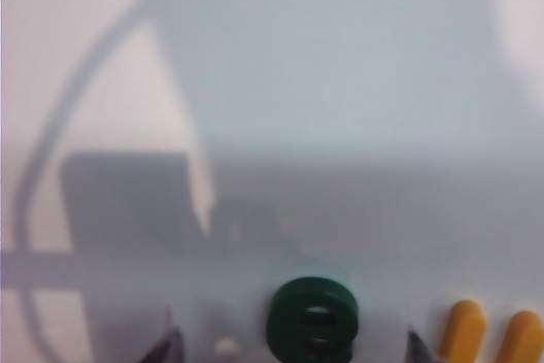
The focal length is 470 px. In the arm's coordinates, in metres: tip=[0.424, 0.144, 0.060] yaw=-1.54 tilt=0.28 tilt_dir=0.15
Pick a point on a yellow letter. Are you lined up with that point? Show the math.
Yellow letter: at (523, 353)
Spot straight below the gripper: (301, 295)
Error right in the picture ≈ 0.054 m
Error up in the picture ≈ -0.015 m
Picture right, in the arm's axes = (cos(yaw), sin(yaw)) = (cos(-1.54), sin(-1.54)) = (0.031, -1.000)
Picture up, in the arm's axes = (-sin(yaw), cos(yaw)) = (1.000, 0.031)
Move = error right × picture right + error up × picture up = 0.054 × (0.031, -1.000) + (-0.015) × (1.000, 0.031) = (-0.013, -0.054) m
New position = tip + move = (0.424, 0.144) + (-0.013, -0.054) = (0.411, 0.090) m
Length of the move = √((-0.013)² + (-0.054)²) = 0.056 m
Lined up (within 0.02 m)? 0.056 ≥ 0.02, so no
